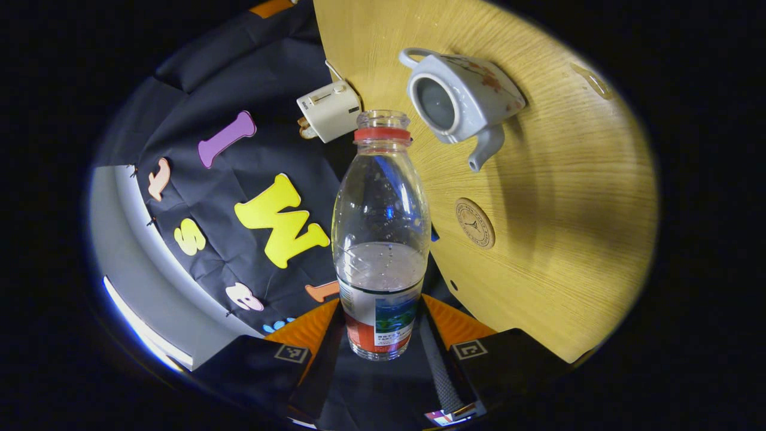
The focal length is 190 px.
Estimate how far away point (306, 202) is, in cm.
65.7
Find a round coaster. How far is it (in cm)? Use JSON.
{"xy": [471, 217], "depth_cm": 27.3}
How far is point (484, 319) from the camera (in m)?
0.437
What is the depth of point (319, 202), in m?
0.661
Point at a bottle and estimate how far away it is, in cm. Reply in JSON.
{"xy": [381, 217], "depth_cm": 9.5}
